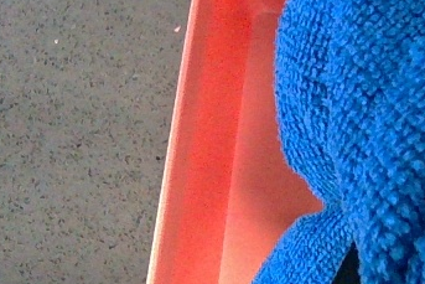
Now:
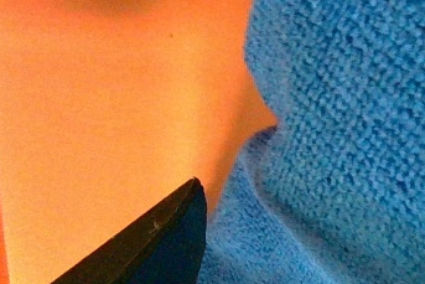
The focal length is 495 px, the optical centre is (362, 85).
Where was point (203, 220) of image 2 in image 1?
on the gripper
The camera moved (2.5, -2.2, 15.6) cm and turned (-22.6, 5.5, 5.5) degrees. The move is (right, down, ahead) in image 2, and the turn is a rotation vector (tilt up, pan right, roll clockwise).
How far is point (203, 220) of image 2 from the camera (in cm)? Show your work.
Match in image 1: it moves with the camera, so can't triangulate
Depth: about 9.3 cm
